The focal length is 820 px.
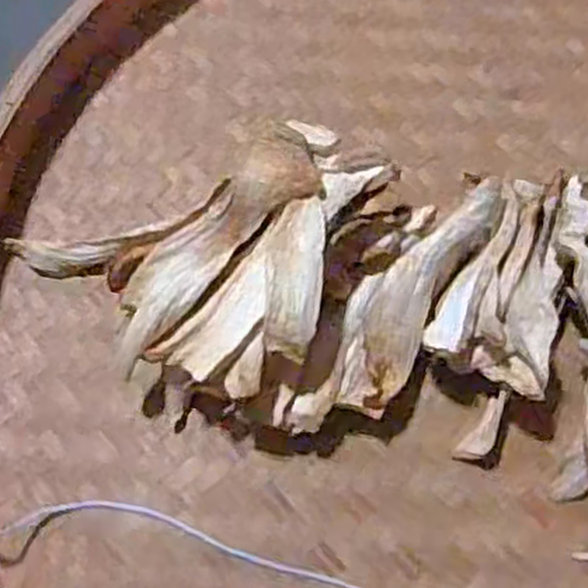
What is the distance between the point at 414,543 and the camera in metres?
0.395

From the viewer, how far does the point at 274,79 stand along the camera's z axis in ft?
1.592

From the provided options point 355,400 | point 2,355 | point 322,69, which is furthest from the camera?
point 322,69

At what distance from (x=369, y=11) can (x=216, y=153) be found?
0.140 meters

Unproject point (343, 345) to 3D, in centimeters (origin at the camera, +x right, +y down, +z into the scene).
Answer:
(2.3, 2.4, 39.9)

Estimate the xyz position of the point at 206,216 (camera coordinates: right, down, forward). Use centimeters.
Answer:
(-4.1, -3.7, 38.9)

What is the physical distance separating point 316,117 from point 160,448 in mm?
206

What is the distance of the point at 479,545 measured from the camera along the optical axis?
1.298 feet

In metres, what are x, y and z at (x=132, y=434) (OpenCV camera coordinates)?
(-0.080, 0.069, 0.412)

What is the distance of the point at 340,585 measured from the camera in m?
0.388

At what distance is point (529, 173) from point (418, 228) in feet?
0.311

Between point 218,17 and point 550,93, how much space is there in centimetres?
21.0

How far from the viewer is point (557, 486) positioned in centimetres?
40.2

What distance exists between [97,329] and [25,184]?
94mm

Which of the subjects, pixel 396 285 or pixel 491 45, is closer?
pixel 396 285

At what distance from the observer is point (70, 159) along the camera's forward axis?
1.543 ft

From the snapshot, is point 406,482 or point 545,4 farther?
point 545,4

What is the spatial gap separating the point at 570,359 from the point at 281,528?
0.166 metres

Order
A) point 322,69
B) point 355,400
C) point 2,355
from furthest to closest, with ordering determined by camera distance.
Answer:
point 322,69 → point 2,355 → point 355,400

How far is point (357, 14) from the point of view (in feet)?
1.661

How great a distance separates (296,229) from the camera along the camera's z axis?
0.372m

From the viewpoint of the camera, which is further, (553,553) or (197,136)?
(197,136)

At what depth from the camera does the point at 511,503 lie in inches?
15.78
